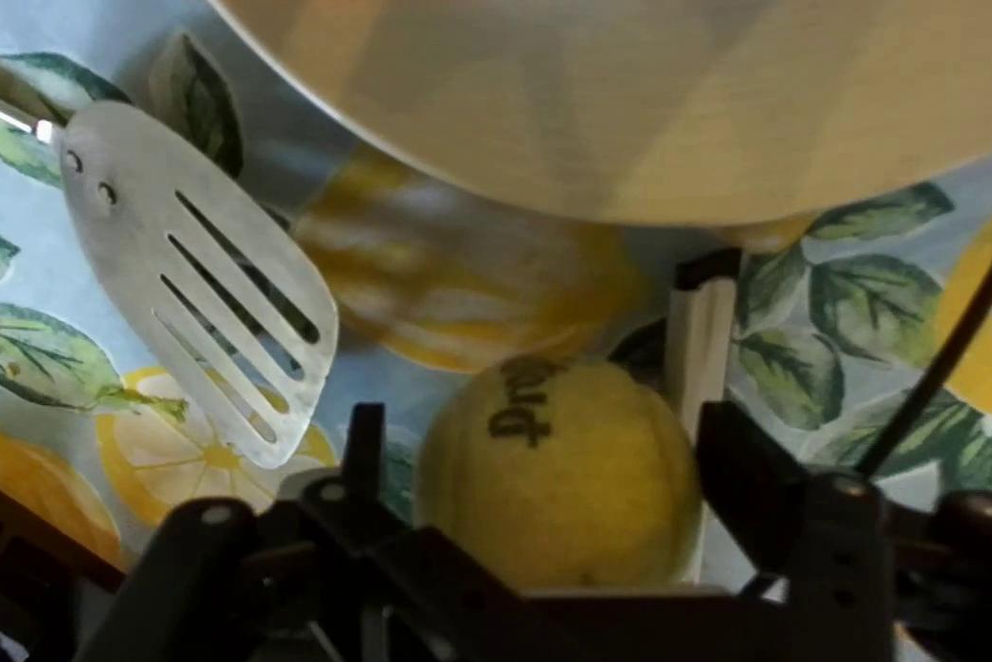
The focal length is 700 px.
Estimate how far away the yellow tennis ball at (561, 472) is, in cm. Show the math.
Actual size: about 6.1 cm
Endpoints: (415, 472), (696, 472)
Apparent size = 696 - 415 = 281 px
Depth = focal length * actual size / apparent size = 700 * 6.1 / 281 = 15.2 cm
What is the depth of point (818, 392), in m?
0.187
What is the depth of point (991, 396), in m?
0.182
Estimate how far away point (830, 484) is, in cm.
11.9
